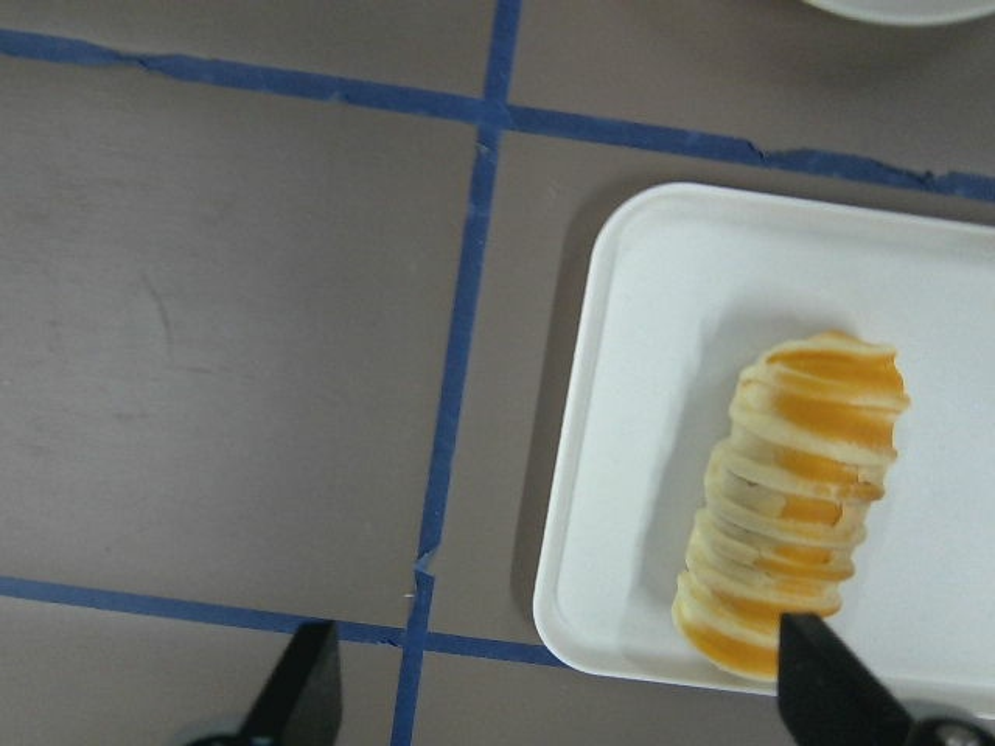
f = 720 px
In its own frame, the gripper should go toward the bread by 102 millimeters right and 8 millimeters up.
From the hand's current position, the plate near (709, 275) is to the right.
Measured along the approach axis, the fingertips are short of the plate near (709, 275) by 149 millimeters.
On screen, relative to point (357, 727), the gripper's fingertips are higher.
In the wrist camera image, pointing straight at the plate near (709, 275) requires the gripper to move up.
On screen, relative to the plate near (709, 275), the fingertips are lower.
